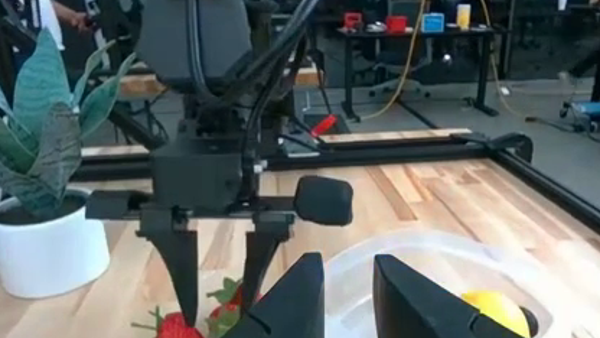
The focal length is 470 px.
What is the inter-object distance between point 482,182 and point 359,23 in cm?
342.8

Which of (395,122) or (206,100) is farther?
(395,122)

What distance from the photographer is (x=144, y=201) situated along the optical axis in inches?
13.07

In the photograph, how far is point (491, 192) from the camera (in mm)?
618

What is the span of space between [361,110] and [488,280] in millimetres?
3830

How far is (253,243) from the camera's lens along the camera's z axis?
0.325 metres

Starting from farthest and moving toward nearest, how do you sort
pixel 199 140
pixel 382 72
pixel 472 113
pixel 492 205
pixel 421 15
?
pixel 382 72 > pixel 472 113 > pixel 421 15 > pixel 492 205 > pixel 199 140

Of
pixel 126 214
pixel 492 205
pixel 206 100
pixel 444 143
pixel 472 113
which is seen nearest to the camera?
pixel 206 100

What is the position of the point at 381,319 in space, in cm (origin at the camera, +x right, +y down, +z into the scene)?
(1.7, 3.1, 9.5)

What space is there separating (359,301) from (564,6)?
174.88 inches

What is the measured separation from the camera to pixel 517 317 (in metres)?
0.315

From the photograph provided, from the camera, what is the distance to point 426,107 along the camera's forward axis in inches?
165.71

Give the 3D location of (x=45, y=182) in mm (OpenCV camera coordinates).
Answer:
(-231, 13, 433)

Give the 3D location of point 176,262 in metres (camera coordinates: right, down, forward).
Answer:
(-0.086, 0.065, 0.330)

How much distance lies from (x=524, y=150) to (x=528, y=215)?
0.736 feet

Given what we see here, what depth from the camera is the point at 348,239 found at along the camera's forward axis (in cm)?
51.7

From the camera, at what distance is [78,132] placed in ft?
1.376

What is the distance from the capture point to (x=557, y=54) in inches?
173.28

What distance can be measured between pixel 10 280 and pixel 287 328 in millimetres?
457

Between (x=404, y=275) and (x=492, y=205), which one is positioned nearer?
(x=404, y=275)

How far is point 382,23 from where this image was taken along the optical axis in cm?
389.8

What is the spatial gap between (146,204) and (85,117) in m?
0.173

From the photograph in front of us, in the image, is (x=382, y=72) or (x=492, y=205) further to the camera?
(x=382, y=72)
